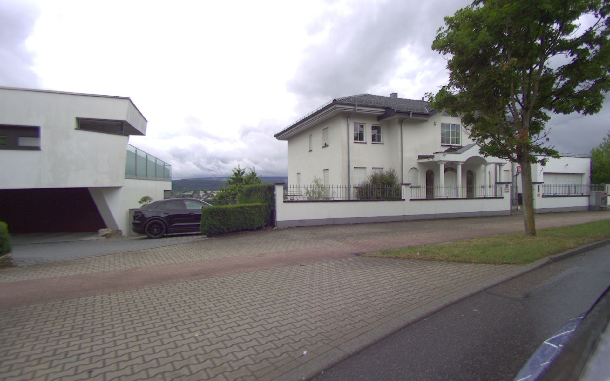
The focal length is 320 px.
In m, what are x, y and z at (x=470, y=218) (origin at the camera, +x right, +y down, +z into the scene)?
(8.59, 1.53, 16.01)

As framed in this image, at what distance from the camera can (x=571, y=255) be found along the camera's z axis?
690 cm

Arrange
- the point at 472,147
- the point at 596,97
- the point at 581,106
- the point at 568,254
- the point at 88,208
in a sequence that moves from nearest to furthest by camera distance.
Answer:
the point at 568,254
the point at 596,97
the point at 581,106
the point at 88,208
the point at 472,147

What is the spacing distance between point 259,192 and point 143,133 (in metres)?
14.0

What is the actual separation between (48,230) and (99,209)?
4.41 metres

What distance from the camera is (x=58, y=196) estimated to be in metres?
18.3

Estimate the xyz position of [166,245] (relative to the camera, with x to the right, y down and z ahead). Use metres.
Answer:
(-4.00, 1.67, 9.38)

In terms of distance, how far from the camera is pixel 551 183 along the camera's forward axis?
2516 centimetres

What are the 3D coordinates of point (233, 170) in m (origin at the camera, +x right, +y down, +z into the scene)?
(-5.95, -1.38, 27.97)

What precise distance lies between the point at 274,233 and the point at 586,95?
10933 millimetres

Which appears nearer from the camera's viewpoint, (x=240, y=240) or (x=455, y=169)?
(x=240, y=240)

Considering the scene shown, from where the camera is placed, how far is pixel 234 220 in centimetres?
1178

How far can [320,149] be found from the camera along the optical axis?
23.7 meters

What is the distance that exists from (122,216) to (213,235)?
971 centimetres

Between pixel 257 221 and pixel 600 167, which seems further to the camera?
pixel 600 167

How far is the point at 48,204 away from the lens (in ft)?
59.8

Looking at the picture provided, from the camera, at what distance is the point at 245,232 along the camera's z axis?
1200cm

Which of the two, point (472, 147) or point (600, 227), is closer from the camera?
point (600, 227)

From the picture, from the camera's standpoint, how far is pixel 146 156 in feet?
68.5

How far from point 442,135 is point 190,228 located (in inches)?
709

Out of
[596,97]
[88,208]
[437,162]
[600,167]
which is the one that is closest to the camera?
[596,97]

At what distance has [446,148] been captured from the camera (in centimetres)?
2214

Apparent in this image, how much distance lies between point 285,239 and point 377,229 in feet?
13.6
